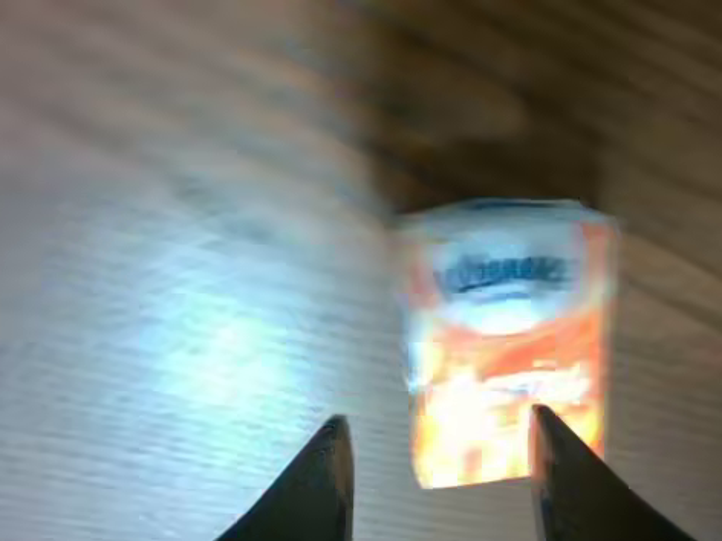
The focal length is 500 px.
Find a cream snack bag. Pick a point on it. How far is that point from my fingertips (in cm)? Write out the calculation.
Where the fingertips would meet: at (427, 455), depth ≈ 9.5 cm
Cream snack bag: at (505, 260), depth ≈ 11.4 cm
Forward = object depth - fingertip depth = 11.4 - 9.5 = 1.9 cm
Right of the fingertips ≈ 1.8 cm
Down from the fingertips ≈ -3.8 cm
Total distance = √(forward² + right² + down²) = √(1.9² + 1.8² + (-3.8)²) = 4.6 cm
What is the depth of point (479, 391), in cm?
12.2
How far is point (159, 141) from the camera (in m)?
0.121
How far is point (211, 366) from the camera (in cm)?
14.4
